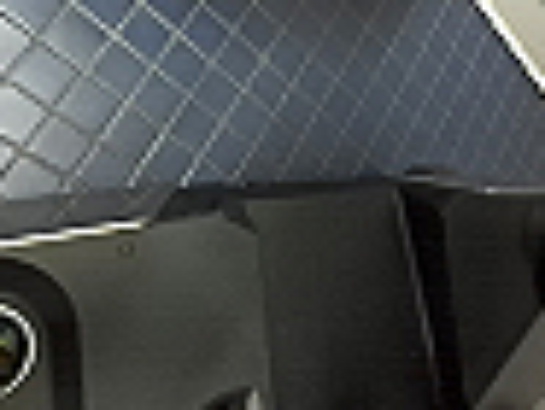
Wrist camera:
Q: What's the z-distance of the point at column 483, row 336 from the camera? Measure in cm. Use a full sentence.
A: Seen from the camera, the point at column 483, row 336 lies at a depth of 48.5 cm.
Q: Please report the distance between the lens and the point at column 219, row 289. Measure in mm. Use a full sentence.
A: The distance from the camera to the point at column 219, row 289 is 372 mm.
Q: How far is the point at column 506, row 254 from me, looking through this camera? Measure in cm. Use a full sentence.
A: The distance between the lens and the point at column 506, row 254 is 51.3 cm.
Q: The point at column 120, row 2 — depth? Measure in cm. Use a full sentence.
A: Along the camera's viewing axis, the point at column 120, row 2 is 60.9 cm out.
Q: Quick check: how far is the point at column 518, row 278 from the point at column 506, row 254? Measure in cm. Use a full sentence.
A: The segment joining the point at column 518, row 278 and the point at column 506, row 254 has a length of 3.0 cm.
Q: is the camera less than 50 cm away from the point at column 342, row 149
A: No.
